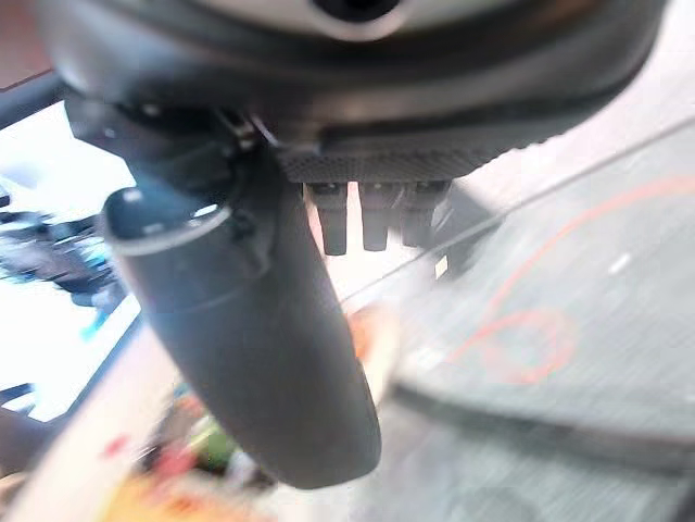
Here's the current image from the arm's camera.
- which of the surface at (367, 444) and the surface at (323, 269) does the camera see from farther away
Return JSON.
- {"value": "surface at (367, 444)"}
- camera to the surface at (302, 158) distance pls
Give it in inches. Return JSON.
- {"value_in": 2.4}
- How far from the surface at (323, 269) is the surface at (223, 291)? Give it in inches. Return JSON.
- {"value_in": 1.0}
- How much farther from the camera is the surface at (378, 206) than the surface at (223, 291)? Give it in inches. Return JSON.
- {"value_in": 1.9}
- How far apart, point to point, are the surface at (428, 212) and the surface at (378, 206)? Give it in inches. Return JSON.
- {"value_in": 0.7}
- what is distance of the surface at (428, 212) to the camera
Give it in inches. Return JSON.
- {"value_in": 4.4}
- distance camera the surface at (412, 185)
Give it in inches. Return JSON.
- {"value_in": 3.9}
